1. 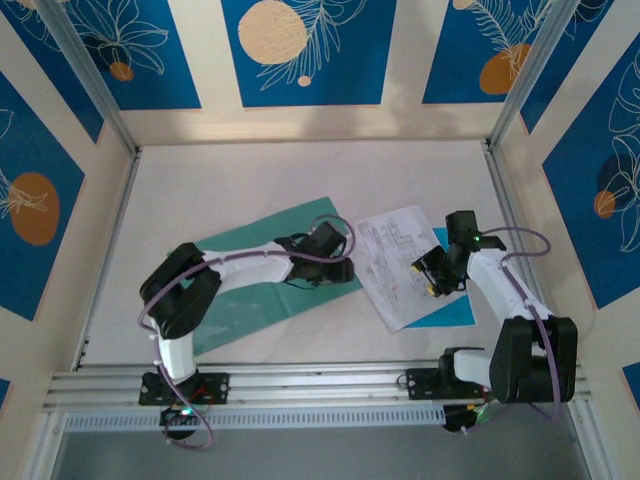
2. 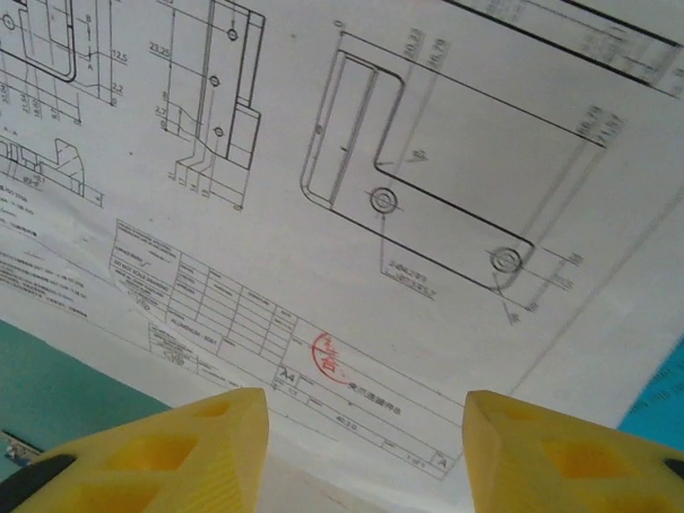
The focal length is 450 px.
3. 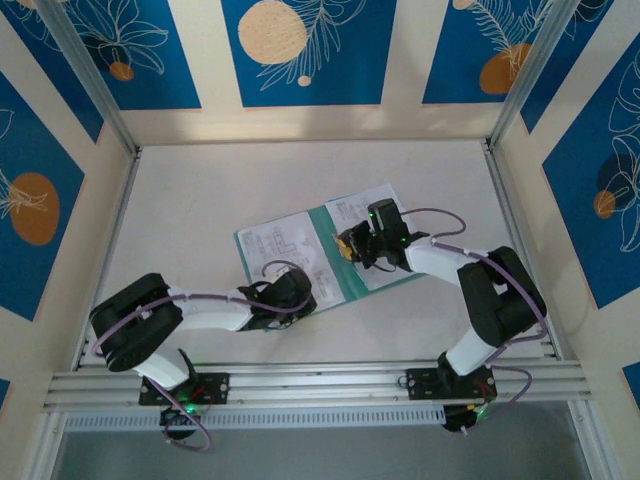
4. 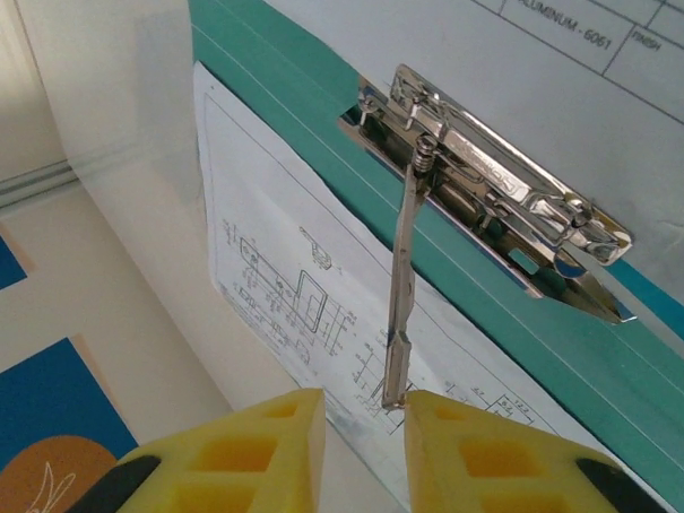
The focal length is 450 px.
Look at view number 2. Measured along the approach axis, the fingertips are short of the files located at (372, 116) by 2.2 in.
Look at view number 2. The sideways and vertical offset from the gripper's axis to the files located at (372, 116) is 0.1 in to the right and 2.0 in up.
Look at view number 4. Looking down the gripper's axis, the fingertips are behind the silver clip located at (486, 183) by 1.9 in.
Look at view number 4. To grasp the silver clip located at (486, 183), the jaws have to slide right.
